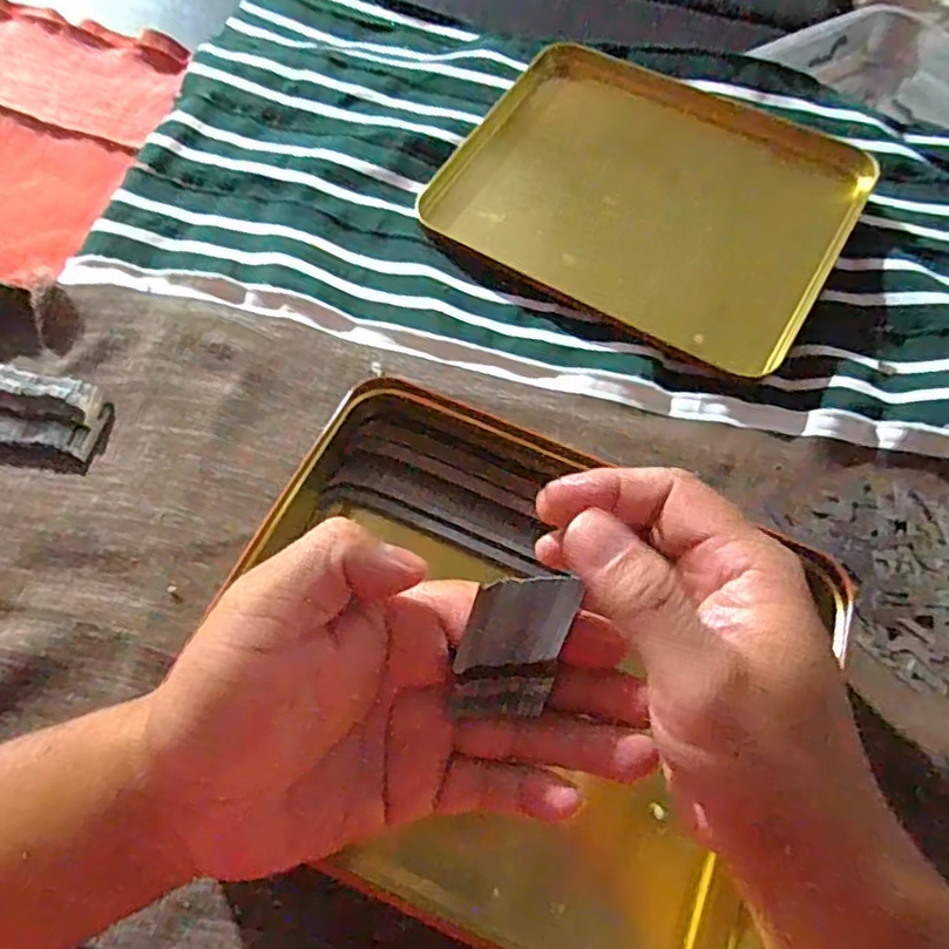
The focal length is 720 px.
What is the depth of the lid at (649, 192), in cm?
47.5
